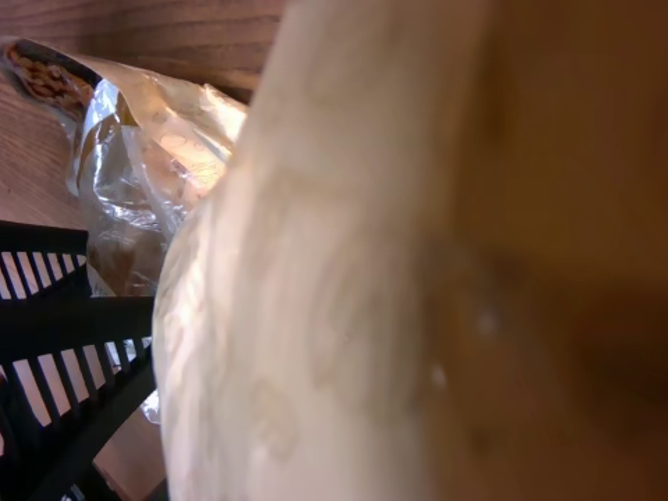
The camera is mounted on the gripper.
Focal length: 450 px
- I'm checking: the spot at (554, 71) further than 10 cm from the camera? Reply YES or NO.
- NO
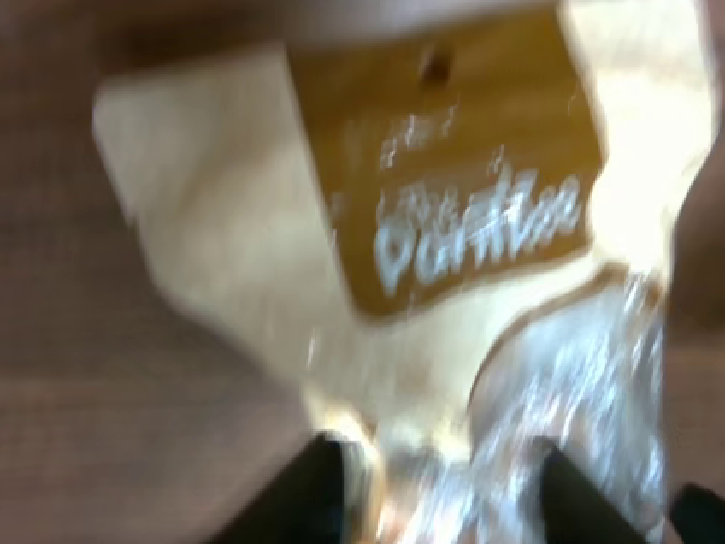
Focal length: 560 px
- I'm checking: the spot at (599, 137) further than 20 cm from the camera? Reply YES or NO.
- NO
